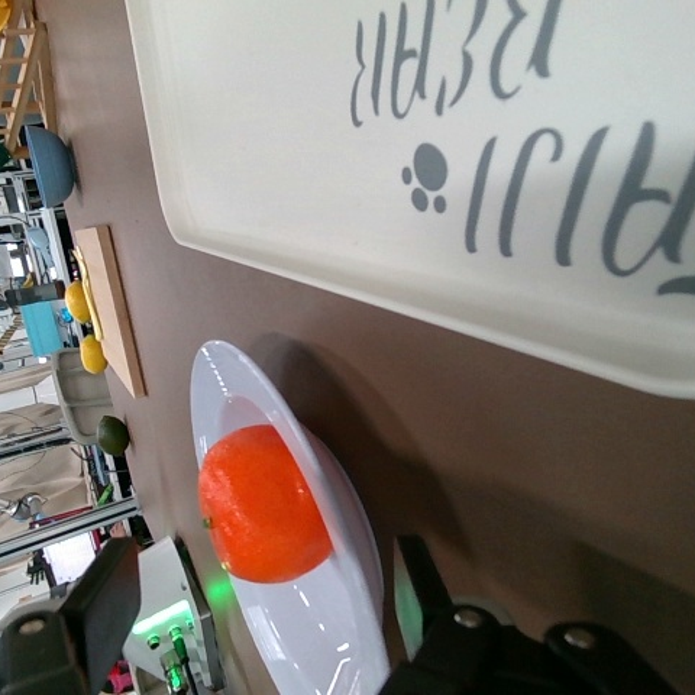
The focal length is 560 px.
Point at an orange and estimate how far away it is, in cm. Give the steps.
Pixel: (262, 504)
Opposite edges: (225, 436), (290, 580)
Apparent span = √((290 - 225)² + (580 - 436)²) = 158 px
True span ≈ 7.2 cm
Depth = focal length · true span / apparent span = 560 · 7.2 / 158 = 25.5 cm
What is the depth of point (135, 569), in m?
0.153
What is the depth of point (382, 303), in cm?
17.2
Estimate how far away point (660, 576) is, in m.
0.123
